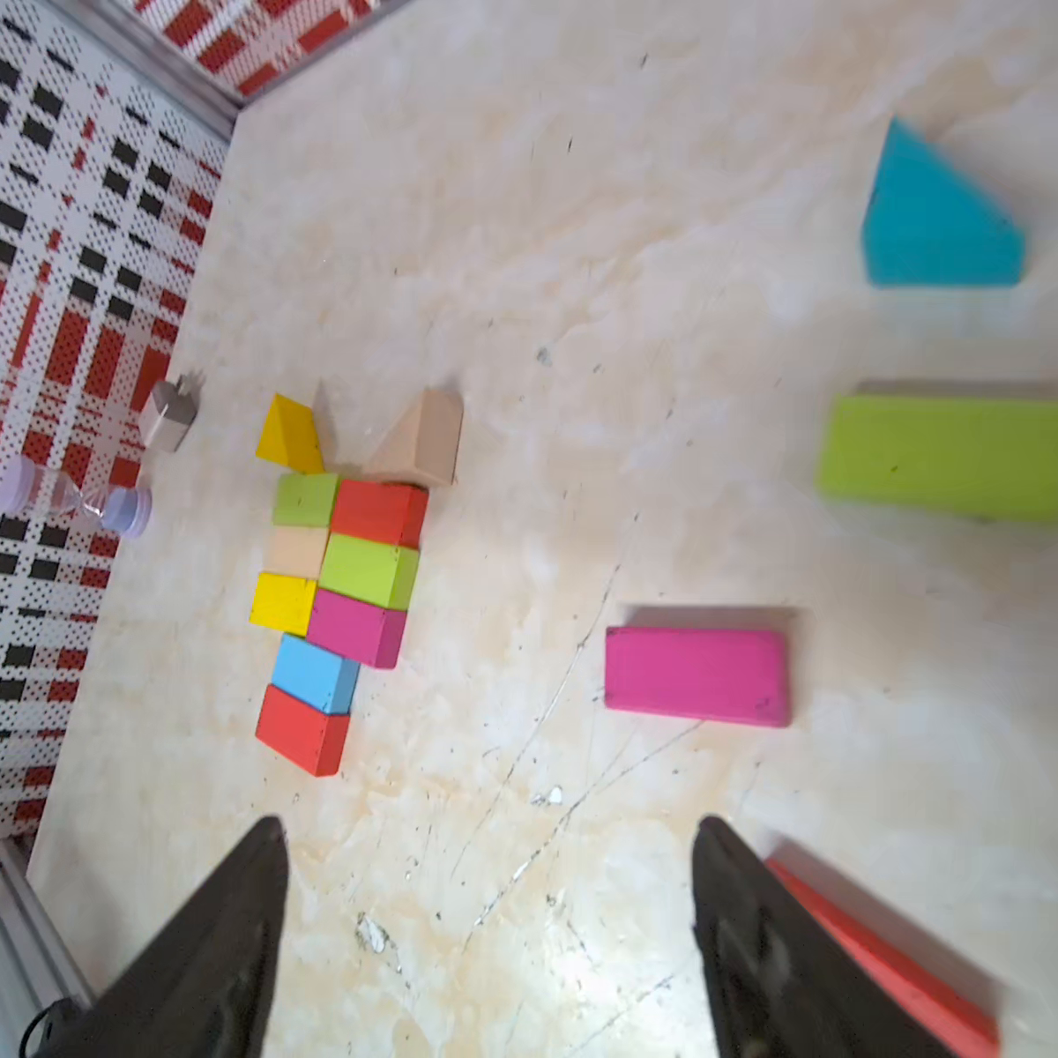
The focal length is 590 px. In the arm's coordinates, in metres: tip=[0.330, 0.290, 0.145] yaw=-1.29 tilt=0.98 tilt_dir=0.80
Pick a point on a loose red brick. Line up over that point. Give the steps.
Loose red brick: at (893, 953)
Going straight down, the gripper lands at: (726, 804)
Error right in the picture ≈ 0.042 m
Error up in the picture ≈ -0.033 m
Picture right, in the arm's axes = (cos(yaw), sin(yaw)) = (cos(-1.29), sin(-1.29)) = (0.277, -0.961)
Picture up, in the arm's axes = (-sin(yaw), cos(yaw)) = (0.961, 0.277)
Move = error right × picture right + error up × picture up = 0.042 × (0.277, -0.961) + (-0.033) × (0.961, 0.277) = (-0.020, -0.050) m
New position = tip + move = (0.330, 0.290) + (-0.020, -0.050) = (0.310, 0.240) m
Distance to move = √((-0.020)² + (-0.050)²) = 0.054 m
Lined up to begin with (within 0.02 m)? 0.054 ≥ 0.02, so no
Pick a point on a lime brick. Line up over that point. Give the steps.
Lime brick: at (952, 457)
Going straight down, the gripper lands at: (726, 804)
Error right in the picture ≈ 0.079 m
Error up in the picture ≈ 0.091 m
Picture right, in the arm's axes = (cos(yaw), sin(yaw)) = (cos(-1.29), sin(-1.29)) = (0.277, -0.961)
Picture up, in the arm's axes = (-sin(yaw), cos(yaw)) = (0.961, 0.277)
Move = error right × picture right + error up × picture up = 0.079 × (0.277, -0.961) + 0.091 × (0.961, 0.277) = (0.109, -0.051) m
New position = tip + move = (0.330, 0.290) + (0.109, -0.051) = (0.439, 0.239) m
Distance to move = √(0.109² + (-0.051)²) = 0.120 m
Lined up to begin with (within 0.02 m)? 0.120 ≥ 0.02, so no
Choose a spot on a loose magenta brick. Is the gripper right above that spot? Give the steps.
Loose magenta brick: at (696, 675)
Going straight down, the gripper lands at: (726, 804)
Error right in the picture ≈ -0.002 m
Error up in the picture ≈ 0.038 m
Picture right, in the arm's axes = (cos(yaw), sin(yaw)) = (cos(-1.29), sin(-1.29)) = (0.277, -0.961)
Picture up, in the arm's axes = (-sin(yaw), cos(yaw)) = (0.961, 0.277)
Move = error right × picture right + error up × picture up = -0.002 × (0.277, -0.961) + 0.038 × (0.961, 0.277) = (0.036, 0.012) m
New position = tip + move = (0.330, 0.290) + (0.036, 0.012) = (0.366, 0.302) m
Distance to move = √(0.036² + 0.012²) = 0.038 m
Lined up (within 0.02 m)? 0.038 ≥ 0.02, so no
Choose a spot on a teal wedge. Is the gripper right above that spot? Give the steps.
Teal wedge: at (932, 220)
Going straight down, the gripper lands at: (726, 804)
Error right in the picture ≈ 0.087 m
Error up in the picture ≈ 0.154 m
Picture right, in the arm's axes = (cos(yaw), sin(yaw)) = (cos(-1.29), sin(-1.29)) = (0.277, -0.961)
Picture up, in the arm's axes = (-sin(yaw), cos(yaw)) = (0.961, 0.277)
Move = error right × picture right + error up × picture up = 0.087 × (0.277, -0.961) + 0.154 × (0.961, 0.277) = (0.172, -0.041) m
New position = tip + move = (0.330, 0.290) + (0.172, -0.041) = (0.502, 0.249) m
Distance to move = √(0.172² + (-0.041)²) = 0.177 m
Lined up (within 0.02 m)? 0.177 ≥ 0.02, so no
